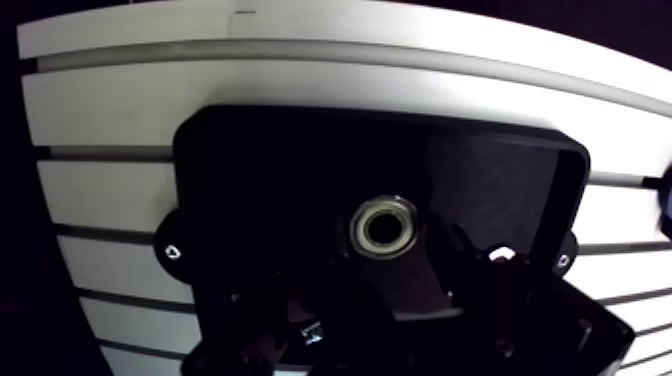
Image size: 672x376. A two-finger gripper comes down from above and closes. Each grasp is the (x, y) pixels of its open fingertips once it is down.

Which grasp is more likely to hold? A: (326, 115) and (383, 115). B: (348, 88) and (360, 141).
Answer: B

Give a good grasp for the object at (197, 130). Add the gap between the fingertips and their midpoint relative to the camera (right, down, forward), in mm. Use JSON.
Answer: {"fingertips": [[391, 82], [396, 150]], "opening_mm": 30, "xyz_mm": [31, -32, 161]}

